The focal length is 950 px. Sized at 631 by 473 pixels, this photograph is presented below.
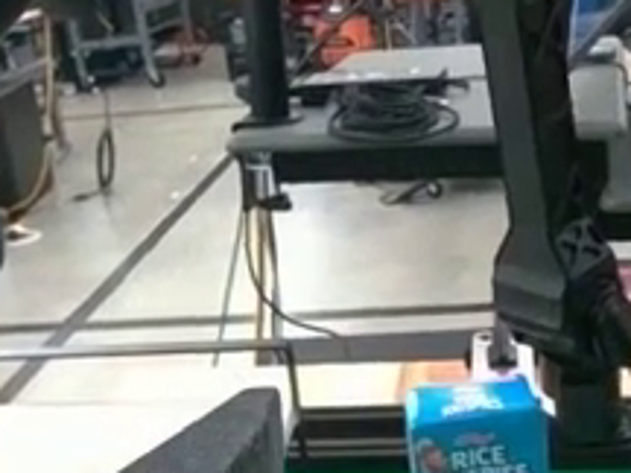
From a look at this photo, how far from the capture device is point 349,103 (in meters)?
1.121

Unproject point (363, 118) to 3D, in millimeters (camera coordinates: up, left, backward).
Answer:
(136, -58, -1095)

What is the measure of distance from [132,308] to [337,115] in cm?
215.5

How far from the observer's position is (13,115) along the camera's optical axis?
13.732 ft

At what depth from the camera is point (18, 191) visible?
166.05 inches

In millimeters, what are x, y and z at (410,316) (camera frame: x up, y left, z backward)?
(-246, -295, -2880)

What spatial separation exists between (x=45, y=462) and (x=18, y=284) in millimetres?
3151

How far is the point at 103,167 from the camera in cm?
466.7

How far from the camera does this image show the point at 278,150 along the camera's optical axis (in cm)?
110.3

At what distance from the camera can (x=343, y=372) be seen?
825 millimetres

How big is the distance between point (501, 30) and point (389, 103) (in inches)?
21.84

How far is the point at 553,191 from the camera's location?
577mm

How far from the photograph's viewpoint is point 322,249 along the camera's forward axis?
3.496 meters

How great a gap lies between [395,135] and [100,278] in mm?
2545

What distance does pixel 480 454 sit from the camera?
1.671ft

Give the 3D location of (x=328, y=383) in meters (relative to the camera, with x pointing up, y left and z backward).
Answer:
(-0.126, -0.013, -0.808)
